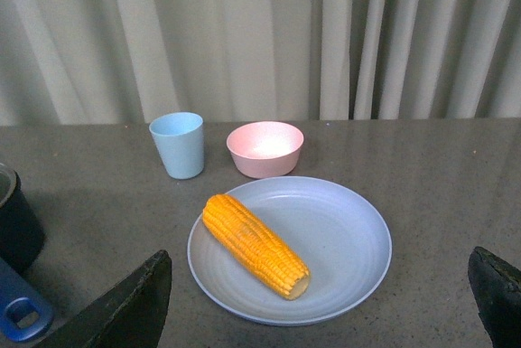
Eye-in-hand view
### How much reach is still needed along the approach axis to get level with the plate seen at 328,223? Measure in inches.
Approximately 11.4 in

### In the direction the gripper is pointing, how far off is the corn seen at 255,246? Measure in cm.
Approximately 20.9 cm

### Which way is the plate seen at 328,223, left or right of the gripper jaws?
Right

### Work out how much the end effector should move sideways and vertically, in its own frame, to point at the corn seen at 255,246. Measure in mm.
43 mm to the left, 177 mm down

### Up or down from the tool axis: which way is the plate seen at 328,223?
Down

